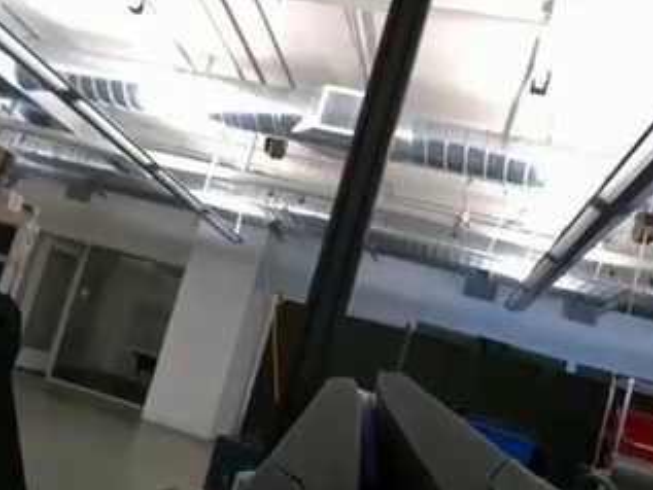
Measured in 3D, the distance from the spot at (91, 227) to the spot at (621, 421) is 4.47 meters.
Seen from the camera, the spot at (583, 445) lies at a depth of 4.20 meters.
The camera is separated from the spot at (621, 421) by 4.08 meters.
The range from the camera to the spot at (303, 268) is 5.96 meters.
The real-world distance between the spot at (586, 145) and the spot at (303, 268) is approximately 2.78 meters.
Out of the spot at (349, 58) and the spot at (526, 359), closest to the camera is the spot at (349, 58).
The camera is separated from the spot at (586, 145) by 3.88 meters.
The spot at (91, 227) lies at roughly 5.89 meters from the camera.
